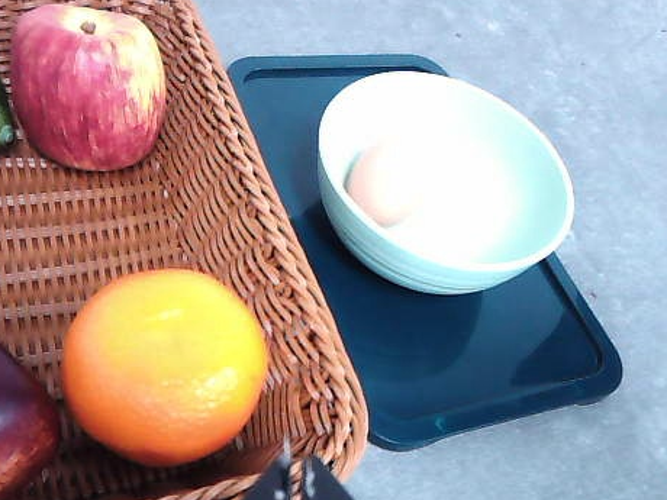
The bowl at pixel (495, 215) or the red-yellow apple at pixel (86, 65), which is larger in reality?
the bowl
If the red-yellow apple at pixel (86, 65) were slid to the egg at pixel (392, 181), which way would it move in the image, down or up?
down
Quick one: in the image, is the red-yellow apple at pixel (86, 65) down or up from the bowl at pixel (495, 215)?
up
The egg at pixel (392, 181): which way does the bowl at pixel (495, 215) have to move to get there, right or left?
left
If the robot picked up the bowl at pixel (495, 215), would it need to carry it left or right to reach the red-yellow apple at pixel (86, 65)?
left
